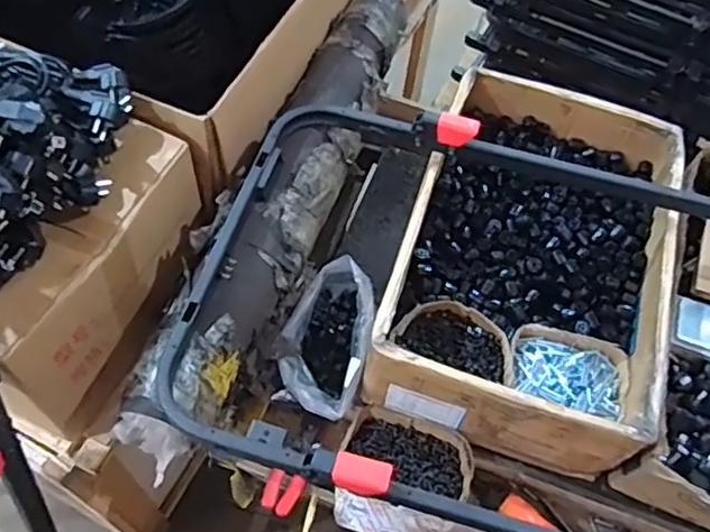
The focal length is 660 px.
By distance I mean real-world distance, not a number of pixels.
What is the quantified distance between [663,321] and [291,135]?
0.550 m

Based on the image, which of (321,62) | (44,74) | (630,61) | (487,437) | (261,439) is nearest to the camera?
(261,439)

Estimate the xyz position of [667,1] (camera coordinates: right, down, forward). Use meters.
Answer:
(0.731, -0.618, 1.540)

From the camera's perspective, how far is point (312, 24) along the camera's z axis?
1.032 m

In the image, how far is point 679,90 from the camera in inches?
66.08

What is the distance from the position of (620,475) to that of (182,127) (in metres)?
0.726

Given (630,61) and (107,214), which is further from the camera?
(630,61)

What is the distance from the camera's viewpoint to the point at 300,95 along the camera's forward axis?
1.004 metres

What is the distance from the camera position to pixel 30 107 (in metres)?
0.690

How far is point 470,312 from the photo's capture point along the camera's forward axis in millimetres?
950

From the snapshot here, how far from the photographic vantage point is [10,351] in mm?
690

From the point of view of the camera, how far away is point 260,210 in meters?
0.867

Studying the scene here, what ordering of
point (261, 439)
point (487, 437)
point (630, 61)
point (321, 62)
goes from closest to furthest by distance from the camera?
point (261, 439) → point (487, 437) → point (321, 62) → point (630, 61)

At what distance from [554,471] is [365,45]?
71.3 centimetres

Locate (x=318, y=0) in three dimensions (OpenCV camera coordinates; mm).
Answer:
(-57, -414, 1029)

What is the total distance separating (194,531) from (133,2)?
1.084 m

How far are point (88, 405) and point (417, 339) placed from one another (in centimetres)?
45.7

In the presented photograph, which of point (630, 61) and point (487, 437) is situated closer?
point (487, 437)

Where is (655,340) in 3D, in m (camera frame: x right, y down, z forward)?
(0.380, 0.094, 0.838)

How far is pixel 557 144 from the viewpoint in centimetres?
109.0

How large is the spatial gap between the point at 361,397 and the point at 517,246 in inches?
13.06

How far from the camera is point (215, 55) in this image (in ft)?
3.071
